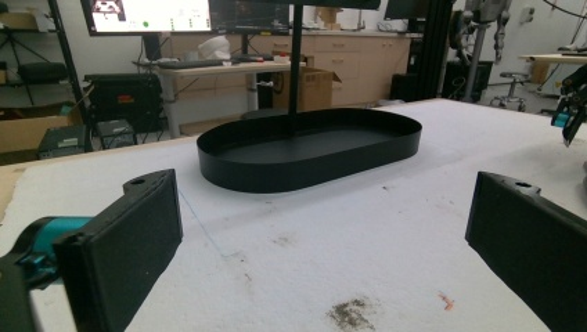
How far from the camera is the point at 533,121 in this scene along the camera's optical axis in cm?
53.8

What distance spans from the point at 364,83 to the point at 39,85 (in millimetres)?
2938

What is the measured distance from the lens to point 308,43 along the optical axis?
2716 millimetres

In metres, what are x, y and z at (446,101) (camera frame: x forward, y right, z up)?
(0.691, 0.357, 0.146)

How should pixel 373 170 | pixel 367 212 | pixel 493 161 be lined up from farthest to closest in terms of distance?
pixel 493 161, pixel 373 170, pixel 367 212

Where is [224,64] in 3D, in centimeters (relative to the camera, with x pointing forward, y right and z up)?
(161.3, -36.3, 54.1)

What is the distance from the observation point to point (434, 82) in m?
1.524

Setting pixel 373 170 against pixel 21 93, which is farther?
pixel 21 93

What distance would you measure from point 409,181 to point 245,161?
0.580 feet

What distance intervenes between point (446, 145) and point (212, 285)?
0.357 m

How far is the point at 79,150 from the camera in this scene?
126.4 centimetres

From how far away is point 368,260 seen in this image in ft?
0.629

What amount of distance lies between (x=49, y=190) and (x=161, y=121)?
243.0 cm

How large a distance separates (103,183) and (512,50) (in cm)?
458.4

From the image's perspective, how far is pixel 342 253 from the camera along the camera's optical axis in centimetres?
19.8

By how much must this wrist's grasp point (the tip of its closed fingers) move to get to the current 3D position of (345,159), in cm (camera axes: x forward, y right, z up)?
(18.8, 4.2, 1.2)

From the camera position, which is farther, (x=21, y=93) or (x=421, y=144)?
(x=21, y=93)

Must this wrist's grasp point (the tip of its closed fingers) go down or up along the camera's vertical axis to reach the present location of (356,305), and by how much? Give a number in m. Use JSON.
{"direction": "down", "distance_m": 0.068}

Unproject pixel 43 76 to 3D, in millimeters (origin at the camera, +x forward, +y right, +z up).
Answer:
(2300, -1924, 681)

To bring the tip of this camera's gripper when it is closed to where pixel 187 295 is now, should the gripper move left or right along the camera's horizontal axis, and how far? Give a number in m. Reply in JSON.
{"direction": "left", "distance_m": 0.068}

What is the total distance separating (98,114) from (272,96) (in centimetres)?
141.2

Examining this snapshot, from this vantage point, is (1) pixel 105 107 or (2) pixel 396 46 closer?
(1) pixel 105 107

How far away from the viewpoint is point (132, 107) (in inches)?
95.76

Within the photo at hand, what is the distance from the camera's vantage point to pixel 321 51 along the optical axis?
2820 mm

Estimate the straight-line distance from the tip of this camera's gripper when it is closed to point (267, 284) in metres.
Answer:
0.090

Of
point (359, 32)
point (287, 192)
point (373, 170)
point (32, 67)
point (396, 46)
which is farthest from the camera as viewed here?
point (396, 46)

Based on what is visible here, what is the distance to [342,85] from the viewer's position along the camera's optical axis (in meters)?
3.074
